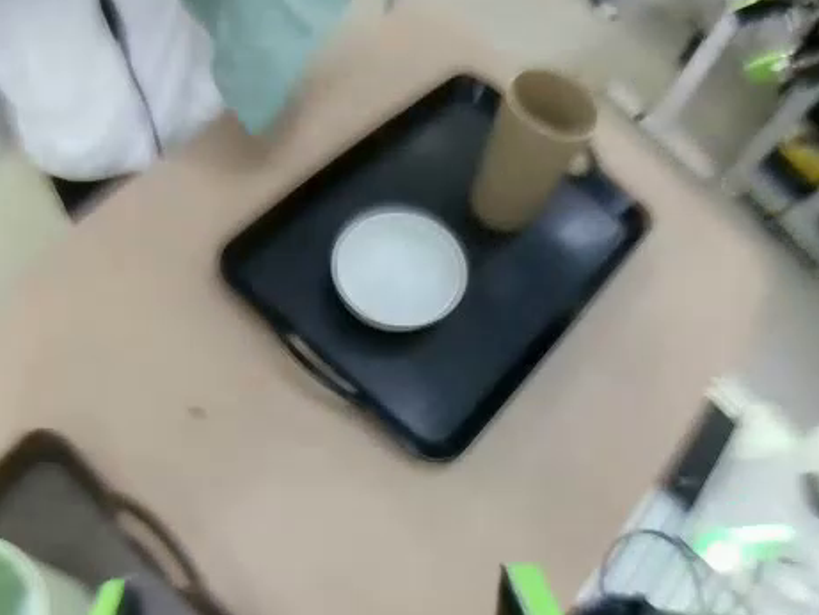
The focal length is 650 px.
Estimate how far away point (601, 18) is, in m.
2.184
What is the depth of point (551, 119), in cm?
55.6
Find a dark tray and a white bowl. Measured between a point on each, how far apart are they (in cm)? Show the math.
Dark tray: at (434, 383), depth ≈ 57.7 cm
White bowl: at (398, 265), depth ≈ 56.5 cm
Difference across the image ≈ 10.9 cm
Depth difference = 57.7 - 56.5 = 1.2 cm
Straight-line distance = √(difference across the image² + depth difference²) = √(10.9² + 1.2²) = 11.0 cm
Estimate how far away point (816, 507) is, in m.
0.583
